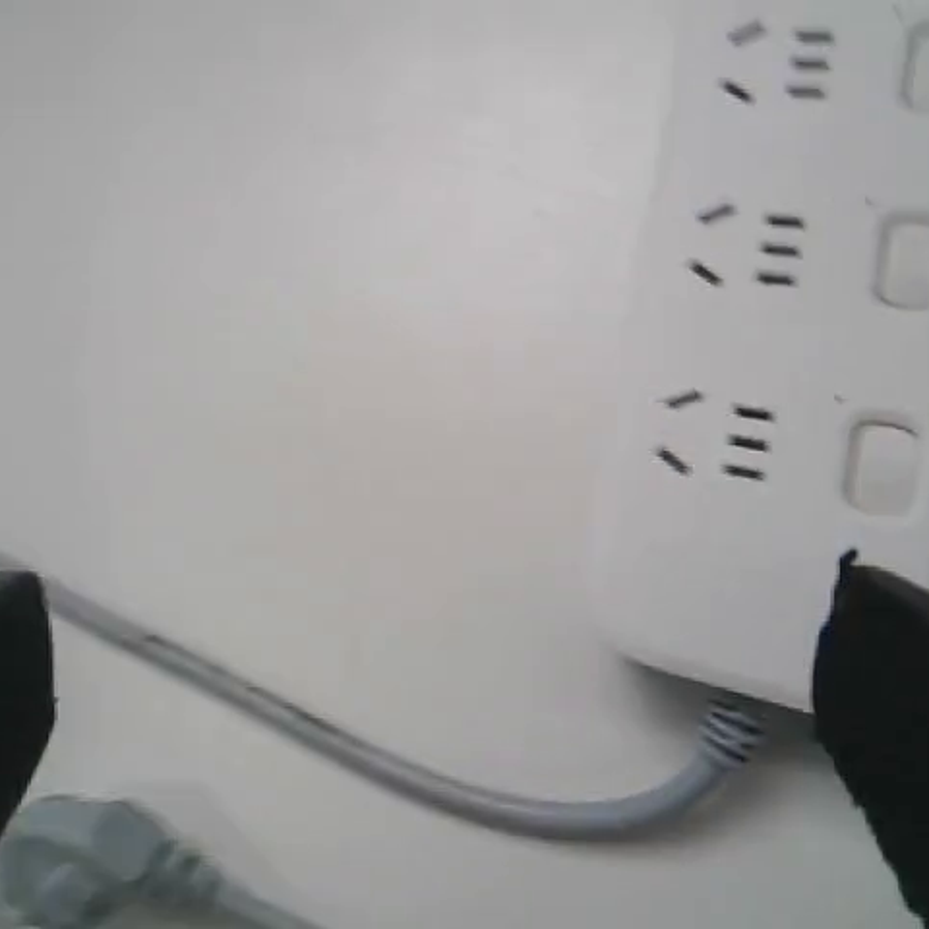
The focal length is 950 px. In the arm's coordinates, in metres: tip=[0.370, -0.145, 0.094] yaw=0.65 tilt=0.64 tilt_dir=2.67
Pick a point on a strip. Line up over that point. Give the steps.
Strip: at (819, 349)
Where the gripper would land: (592, 651)
Error right in the image: about 0.055 m
Error up in the image: about 0.062 m
Image right, in the arm's axes = (cos(yaw), sin(yaw)) = (cos(0.65), sin(0.65)) = (0.796, 0.605)
Image up, in the arm's axes = (-sin(yaw), cos(yaw)) = (-0.605, 0.796)
Move = error right * image right + error up * image up = 0.055 * (0.796, 0.605) + 0.062 * (-0.605, 0.796) = (0.006, 0.083) m
Goal = tip + move = (0.370, -0.145) + (0.006, 0.083) = (0.376, -0.062) m
Distance to move = sqrt(0.006^2 + 0.083^2) = 0.083 m
Lined up before moving (within 0.02 m)? 0.083 >= 0.02, so no
